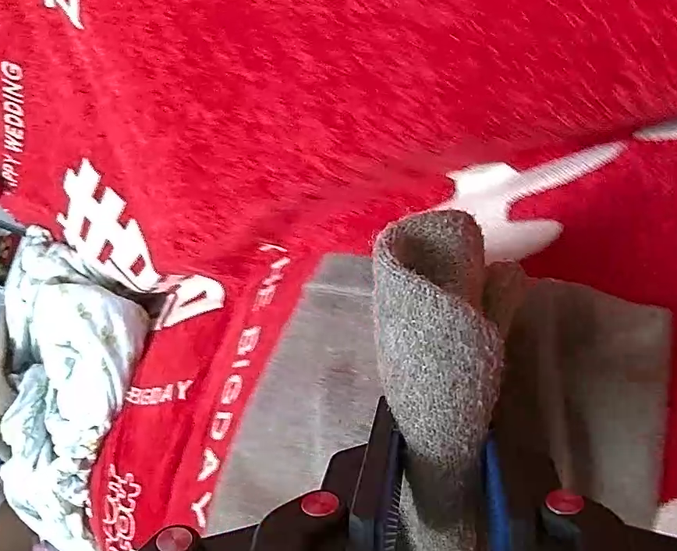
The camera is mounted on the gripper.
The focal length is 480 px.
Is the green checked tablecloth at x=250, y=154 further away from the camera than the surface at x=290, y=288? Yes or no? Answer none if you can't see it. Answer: none
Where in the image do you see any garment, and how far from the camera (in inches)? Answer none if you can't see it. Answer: x=607, y=383, 5.7 inches
